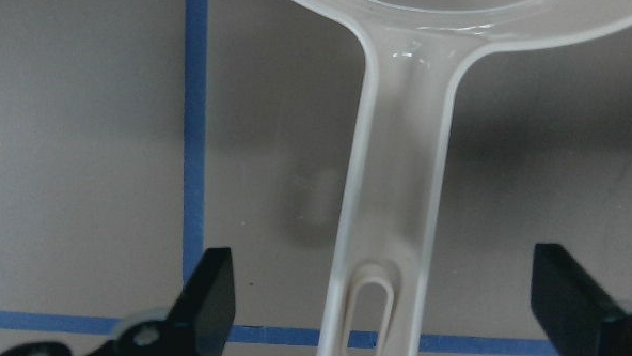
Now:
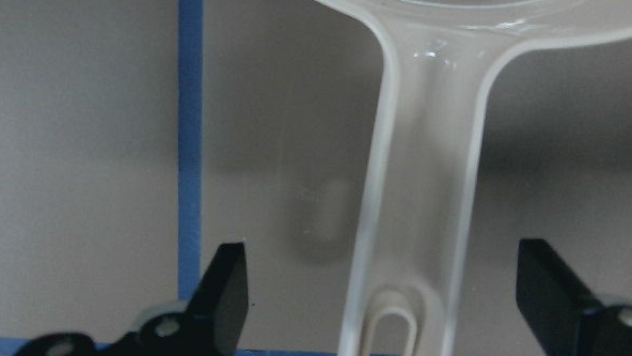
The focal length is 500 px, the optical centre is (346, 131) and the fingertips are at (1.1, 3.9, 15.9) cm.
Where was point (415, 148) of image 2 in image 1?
[394, 139]
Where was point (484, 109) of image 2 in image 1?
[452, 104]
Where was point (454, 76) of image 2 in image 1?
[427, 74]
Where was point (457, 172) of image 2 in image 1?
[429, 161]
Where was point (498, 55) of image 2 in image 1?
[465, 55]
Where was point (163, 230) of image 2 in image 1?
[169, 214]
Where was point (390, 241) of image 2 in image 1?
[371, 220]
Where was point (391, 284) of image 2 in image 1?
[371, 258]
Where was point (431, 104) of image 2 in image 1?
[408, 99]
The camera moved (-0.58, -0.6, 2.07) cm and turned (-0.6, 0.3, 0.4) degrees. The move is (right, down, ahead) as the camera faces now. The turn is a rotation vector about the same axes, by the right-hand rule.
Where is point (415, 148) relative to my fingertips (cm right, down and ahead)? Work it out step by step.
Same point in image 1: (394, 139)
Lens distortion: small
Corrected for the turn = (394, 139) rotated by (0.6, -0.3, -0.4) degrees = (391, 133)
Parallax in x = 391 - 415 = -24 px
Pixels from centre = 391 - 346 = 45 px
Depth = (focal length × move right - pixels from centre × move ahead) / parallax = (500 × (-0.58) - 45 × 2.07) / (-24) = (-290 - 93.15) / (-24) = -383.15 / (-24) = 16.0 cm
Right of the camera = (x - centre x) × depth / focal length = (415 - 346) × 16.0 / 500 = 2.2 cm
Down from the camera = (y - centre y) × depth / focal length = (148 - 131) × 16.0 / 500 = 0.5 cm
Offset = (right, down, depth) - fingertips = (2.2, 0.5, 16.0) - (1.1, 3.9, 15.9) = (1.1, -3.4, 0.1) cm
Between the fingers? no
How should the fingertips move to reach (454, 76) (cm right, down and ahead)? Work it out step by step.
Same point in image 1: (427, 74)
Lens distortion: small
Corrected for the turn = (427, 74) rotated by (0.6, -0.3, -0.4) degrees = (424, 68)
Parallax in x = 424 - 454 = -30 px
Pixels from centre = 424 - 346 = 78 px
Depth = (focal length × move right - pixels from centre × move ahead) / parallax = (500 × (-0.58) - 78 × 2.07) / (-30) = (-290 - 161.46) / (-30) = -451.46 / (-30) = 15.0 cm
Right of the camera = (x - centre x) × depth / focal length = (454 - 346) × 15.0 / 500 = 3.2 cm
Down from the camera = (y - centre y) × depth / focal length = (76 - 131) × 15.0 / 500 = -1.6 cm
Offset = (right, down, depth) - fingertips = (3.2, -1.6, 15.0) - (1.1, 3.9, 15.9) = (2.1, -5.5, -0.9) cm
Between the fingers? no
